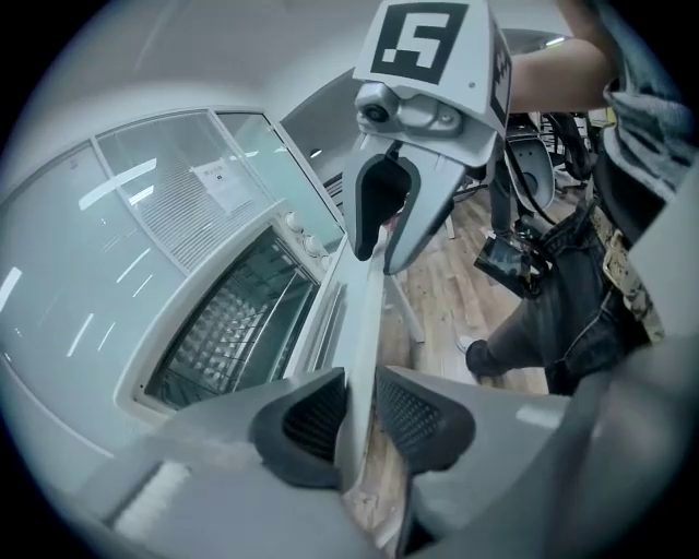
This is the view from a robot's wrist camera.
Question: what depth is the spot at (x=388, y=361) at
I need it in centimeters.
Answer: 99.4 cm

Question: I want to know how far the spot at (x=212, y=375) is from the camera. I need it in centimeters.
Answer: 29.5 cm

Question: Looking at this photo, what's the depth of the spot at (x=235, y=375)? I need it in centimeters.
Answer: 31.3 cm

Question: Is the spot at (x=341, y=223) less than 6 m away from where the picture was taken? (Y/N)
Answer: Y

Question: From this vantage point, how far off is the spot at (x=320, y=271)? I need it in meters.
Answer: 0.369 m

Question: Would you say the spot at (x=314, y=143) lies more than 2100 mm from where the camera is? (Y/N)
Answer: Y

